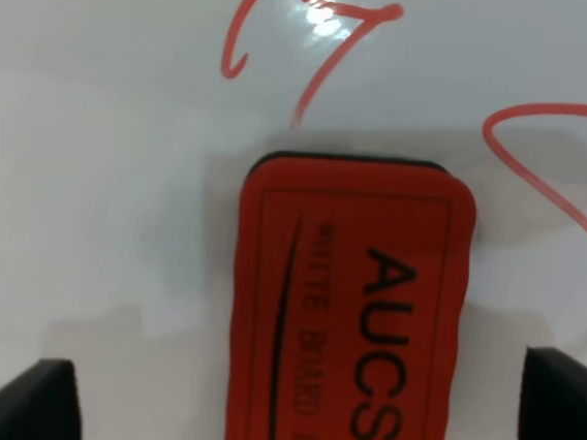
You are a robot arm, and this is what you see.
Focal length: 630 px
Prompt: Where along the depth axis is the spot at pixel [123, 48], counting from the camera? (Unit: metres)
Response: Around 0.169 metres

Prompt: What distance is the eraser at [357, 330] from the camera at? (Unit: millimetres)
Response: Around 161 millimetres

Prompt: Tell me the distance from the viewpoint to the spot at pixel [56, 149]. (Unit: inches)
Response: Around 6.8 inches

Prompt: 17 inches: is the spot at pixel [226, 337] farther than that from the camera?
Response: No

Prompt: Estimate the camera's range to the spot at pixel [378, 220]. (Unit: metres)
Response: Around 0.157 metres

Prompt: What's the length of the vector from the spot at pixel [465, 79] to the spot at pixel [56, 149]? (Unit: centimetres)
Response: Around 11.3 centimetres

